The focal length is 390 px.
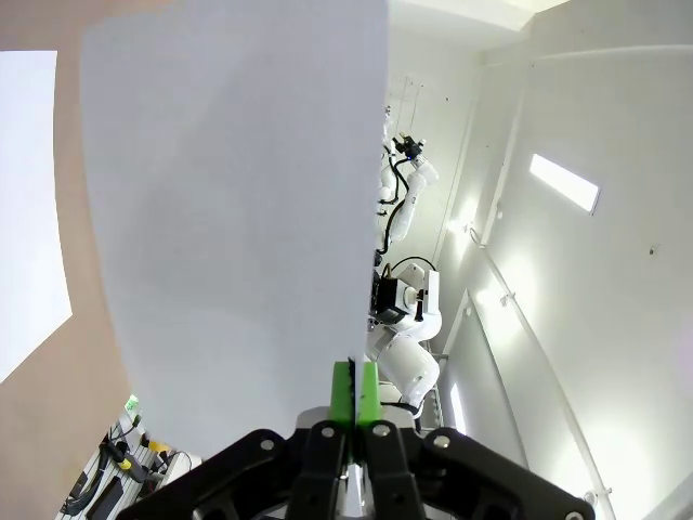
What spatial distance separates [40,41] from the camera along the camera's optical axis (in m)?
0.235

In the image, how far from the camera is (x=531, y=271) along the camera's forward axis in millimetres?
2968

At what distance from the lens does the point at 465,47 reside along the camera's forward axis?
4686mm

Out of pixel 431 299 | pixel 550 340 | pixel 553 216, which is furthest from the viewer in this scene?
pixel 553 216

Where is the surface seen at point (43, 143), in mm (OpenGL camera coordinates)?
(-291, 113, -287)

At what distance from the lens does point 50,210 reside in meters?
0.320

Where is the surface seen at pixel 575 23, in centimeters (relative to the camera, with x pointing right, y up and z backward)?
(183.2, 187.1, -229.3)

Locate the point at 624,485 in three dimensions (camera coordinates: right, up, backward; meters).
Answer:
(1.404, -1.131, -1.348)

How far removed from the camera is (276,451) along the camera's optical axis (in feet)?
0.299

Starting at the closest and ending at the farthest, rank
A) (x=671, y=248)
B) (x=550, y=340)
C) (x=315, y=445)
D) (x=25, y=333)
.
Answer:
1. (x=315, y=445)
2. (x=25, y=333)
3. (x=671, y=248)
4. (x=550, y=340)

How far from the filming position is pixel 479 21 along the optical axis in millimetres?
3421

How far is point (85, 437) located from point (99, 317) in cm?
17.3

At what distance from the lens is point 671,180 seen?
4.635 ft

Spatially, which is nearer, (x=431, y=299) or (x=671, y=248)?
(x=431, y=299)

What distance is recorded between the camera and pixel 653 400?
1344mm

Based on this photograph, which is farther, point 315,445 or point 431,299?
point 431,299

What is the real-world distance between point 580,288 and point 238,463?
2.624 m

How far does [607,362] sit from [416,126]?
427.7cm

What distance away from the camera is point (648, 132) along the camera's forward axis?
1.592 metres

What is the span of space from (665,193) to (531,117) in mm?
2010

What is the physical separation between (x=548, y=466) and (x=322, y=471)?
272.6 centimetres

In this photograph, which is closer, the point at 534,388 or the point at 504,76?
the point at 534,388

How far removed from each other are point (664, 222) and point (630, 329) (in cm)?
58.5
